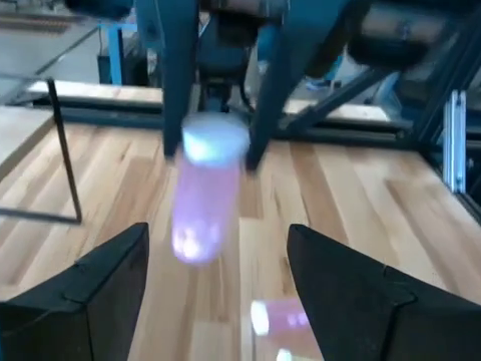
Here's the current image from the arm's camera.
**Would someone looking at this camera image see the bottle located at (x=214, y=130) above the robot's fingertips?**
yes

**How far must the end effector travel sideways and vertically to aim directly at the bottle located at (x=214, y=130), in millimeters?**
3 mm left; 32 mm up

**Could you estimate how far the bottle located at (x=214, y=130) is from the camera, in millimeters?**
roughly 125 mm

